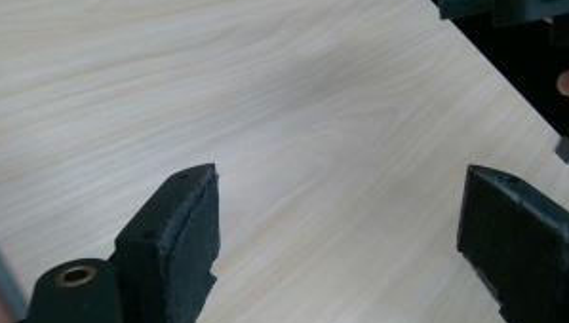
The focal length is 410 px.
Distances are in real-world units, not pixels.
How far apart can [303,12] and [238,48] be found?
0.098 metres

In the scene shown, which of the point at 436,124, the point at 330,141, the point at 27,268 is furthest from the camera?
the point at 436,124

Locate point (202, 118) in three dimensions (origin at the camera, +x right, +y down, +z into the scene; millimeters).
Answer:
(-56, -30, 289)

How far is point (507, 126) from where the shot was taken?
17.47 inches

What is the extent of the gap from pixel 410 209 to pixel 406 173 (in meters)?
0.035

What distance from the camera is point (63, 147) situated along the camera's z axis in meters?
0.241

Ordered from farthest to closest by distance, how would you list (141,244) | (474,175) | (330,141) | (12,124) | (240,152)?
(330,141)
(240,152)
(12,124)
(474,175)
(141,244)

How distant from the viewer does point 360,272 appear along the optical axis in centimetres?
27.4

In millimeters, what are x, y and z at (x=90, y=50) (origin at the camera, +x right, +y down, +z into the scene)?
(-130, -75, 282)

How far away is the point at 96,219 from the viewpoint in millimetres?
227

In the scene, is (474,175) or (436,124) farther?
(436,124)

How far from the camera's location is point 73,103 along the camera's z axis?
257mm

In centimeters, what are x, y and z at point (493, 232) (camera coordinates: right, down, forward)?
(4.4, 1.5, 8.4)

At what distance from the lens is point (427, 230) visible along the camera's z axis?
12.48 inches

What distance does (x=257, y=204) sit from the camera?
10.65 inches

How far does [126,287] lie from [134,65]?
249mm

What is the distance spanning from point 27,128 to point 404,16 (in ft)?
1.314

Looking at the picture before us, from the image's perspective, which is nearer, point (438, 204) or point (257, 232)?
point (257, 232)

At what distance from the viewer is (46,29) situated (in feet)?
0.909

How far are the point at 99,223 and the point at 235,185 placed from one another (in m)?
0.083

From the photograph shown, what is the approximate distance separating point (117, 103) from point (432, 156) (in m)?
0.262

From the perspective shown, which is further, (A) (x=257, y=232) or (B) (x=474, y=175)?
(A) (x=257, y=232)

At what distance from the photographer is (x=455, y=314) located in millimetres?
286
